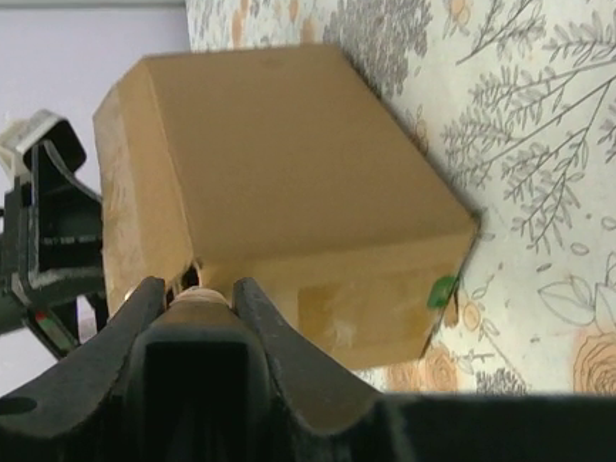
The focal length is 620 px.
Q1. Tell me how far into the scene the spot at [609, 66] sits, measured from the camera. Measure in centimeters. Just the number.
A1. 20.7

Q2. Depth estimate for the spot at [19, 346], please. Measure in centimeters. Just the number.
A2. 79.8

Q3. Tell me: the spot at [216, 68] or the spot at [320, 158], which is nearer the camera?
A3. spot at [320, 158]

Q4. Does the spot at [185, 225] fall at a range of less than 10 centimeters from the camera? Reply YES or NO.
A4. NO

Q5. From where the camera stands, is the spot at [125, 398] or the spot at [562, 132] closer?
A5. spot at [125, 398]

